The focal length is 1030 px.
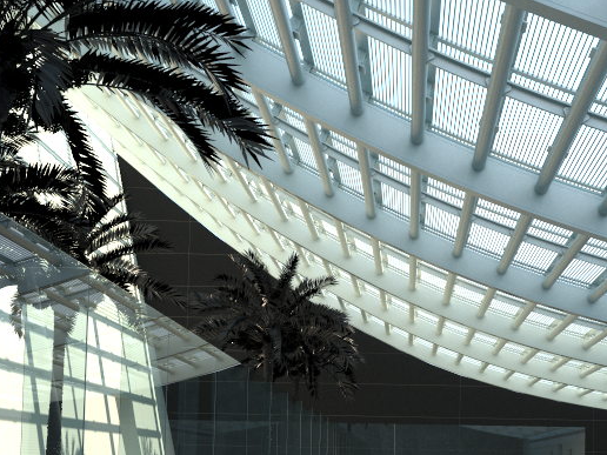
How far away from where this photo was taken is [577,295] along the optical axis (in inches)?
801

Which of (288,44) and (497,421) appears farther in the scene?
(497,421)

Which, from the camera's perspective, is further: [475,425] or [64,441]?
[475,425]

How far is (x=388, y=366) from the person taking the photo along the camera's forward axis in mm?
39013

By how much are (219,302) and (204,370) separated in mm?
14075

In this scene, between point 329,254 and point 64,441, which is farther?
point 329,254

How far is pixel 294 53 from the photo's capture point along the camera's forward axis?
47.1 ft

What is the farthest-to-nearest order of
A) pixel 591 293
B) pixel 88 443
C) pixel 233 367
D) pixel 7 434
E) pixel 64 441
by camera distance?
pixel 591 293 → pixel 233 367 → pixel 88 443 → pixel 64 441 → pixel 7 434

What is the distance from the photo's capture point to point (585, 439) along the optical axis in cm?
3762

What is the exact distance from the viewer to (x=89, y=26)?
9.75m

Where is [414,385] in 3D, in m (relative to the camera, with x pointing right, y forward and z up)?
(4.22, 38.79, -5.97)

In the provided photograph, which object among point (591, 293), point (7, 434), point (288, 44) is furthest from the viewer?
point (591, 293)

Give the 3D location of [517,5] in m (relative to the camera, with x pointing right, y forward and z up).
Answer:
(1.84, 9.11, 1.88)

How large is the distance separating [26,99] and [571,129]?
591 centimetres

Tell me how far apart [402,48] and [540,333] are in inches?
612

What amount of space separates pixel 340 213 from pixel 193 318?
19991 mm

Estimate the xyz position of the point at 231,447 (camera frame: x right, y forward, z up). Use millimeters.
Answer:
(-1107, 15284, -3285)

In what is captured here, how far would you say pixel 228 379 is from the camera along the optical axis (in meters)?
15.2

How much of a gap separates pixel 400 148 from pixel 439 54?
2993 millimetres

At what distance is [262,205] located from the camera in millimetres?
27725

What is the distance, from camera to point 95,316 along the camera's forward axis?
8.89m

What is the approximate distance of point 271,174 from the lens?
21.5 m

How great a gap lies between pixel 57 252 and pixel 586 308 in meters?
14.4
